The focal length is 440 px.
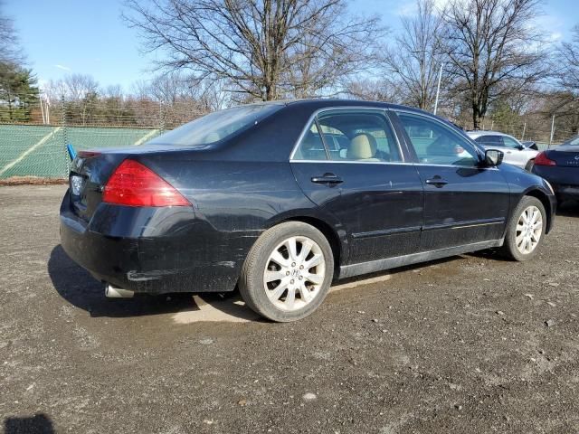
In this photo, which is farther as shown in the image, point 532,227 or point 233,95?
point 233,95

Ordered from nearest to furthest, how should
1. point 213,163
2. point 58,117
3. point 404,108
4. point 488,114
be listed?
point 213,163, point 404,108, point 58,117, point 488,114

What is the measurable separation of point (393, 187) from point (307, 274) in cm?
101

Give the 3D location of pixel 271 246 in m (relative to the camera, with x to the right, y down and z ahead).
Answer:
(-0.12, 0.19, 2.91)

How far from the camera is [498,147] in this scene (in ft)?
47.8

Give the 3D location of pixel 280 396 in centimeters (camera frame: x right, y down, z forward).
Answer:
(-4, 92, 224)

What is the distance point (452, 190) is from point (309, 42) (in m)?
11.4

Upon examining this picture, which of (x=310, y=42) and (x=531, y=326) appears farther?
(x=310, y=42)

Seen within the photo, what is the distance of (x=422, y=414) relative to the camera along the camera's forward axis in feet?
6.92

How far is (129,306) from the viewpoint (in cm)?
339

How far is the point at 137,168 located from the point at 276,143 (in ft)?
3.05

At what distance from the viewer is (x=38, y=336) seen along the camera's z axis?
286cm

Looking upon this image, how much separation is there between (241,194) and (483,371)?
69.1 inches

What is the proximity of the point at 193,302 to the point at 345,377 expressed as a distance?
1.51 m

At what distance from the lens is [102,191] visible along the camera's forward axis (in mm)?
2689

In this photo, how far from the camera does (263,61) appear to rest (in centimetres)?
1375

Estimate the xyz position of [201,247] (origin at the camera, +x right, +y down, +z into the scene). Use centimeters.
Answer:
(-54, 19, 269)

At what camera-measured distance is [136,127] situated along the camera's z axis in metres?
13.5

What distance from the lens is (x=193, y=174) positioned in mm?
2641

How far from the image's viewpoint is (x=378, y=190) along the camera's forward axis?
3.38 m

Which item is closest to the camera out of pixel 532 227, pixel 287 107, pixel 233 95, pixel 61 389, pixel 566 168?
pixel 61 389

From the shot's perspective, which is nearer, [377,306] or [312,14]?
[377,306]

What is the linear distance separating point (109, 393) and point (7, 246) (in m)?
3.71
